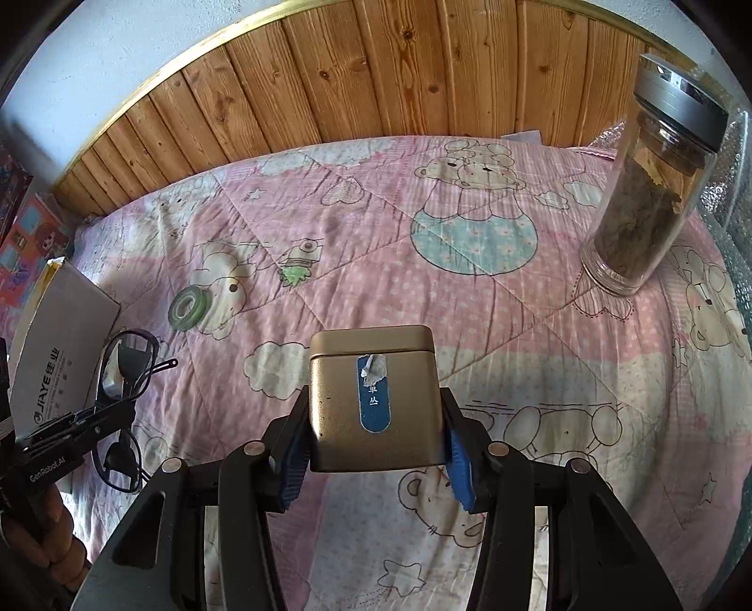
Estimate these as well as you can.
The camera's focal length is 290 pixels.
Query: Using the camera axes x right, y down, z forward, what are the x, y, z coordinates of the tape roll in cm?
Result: (-18.9, -1.2, 24.9)
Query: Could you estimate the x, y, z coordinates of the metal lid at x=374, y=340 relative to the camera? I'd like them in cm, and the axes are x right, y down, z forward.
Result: (0.0, 0.8, 10.2)
